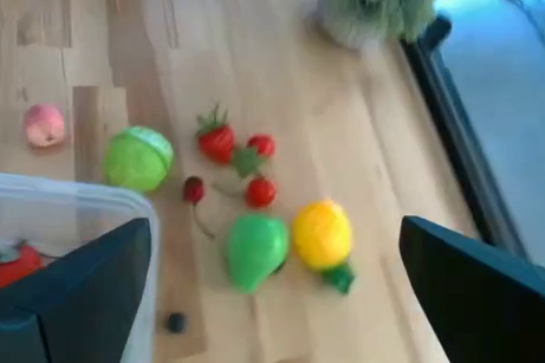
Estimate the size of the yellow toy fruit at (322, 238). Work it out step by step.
Physical size ~ 5.6 cm
Endpoints: (311, 203), (332, 267)
Size in pixels = sqrt((332 - 311)**2 + (267 - 203)**2) = 67 px
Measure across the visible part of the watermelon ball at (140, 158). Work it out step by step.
Physical size ~ 4.9 cm
Endpoints: (107, 150), (169, 166)
Size in pixels = sqrt((169 - 107)**2 + (166 - 150)**2) = 64 px
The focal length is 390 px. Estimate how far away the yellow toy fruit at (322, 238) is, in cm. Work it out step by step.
Distance = focal length * physical size / size in pixels = 390 * 5.6 / 67 = 32.6 cm
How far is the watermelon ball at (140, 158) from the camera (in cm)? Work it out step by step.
Distance = focal length * physical size / size in pixels = 390 * 4.9 / 64 = 29.9 cm
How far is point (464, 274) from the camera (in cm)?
8.0
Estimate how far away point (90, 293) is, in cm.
7.3
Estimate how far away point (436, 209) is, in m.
0.43
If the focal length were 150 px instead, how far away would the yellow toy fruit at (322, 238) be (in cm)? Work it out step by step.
Distance = focal length * physical size / size in pixels = 150 * 5.6 / 67 = 12.5 cm
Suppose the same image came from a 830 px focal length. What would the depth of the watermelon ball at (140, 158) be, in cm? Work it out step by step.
Distance = focal length * physical size / size in pixels = 830 * 4.9 / 64 = 63.5 cm
